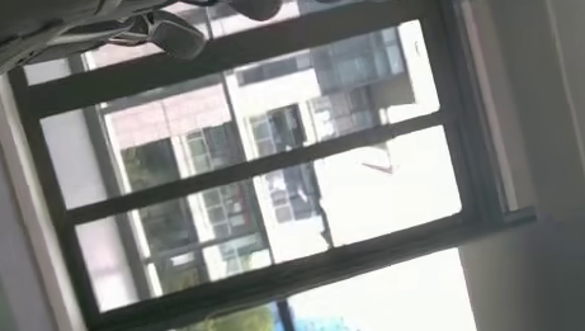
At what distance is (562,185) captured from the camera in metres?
2.717

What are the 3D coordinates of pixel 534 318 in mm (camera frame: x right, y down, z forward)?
(1210, 768, 2754)

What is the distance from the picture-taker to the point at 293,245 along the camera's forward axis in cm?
271.0

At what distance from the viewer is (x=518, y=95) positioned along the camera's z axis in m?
2.679

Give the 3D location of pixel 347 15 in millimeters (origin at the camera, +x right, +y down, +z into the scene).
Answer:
(263, -723, 2643)

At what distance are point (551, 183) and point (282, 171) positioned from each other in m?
1.326

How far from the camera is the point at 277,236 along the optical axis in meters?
2.702

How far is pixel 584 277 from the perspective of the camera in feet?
9.032

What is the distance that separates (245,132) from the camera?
8.738ft

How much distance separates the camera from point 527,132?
2.693m

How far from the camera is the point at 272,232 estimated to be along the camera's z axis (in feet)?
8.853

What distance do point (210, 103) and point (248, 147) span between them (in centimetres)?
28.3

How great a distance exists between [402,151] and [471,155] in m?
0.331

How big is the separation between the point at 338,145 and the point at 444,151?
0.533 meters
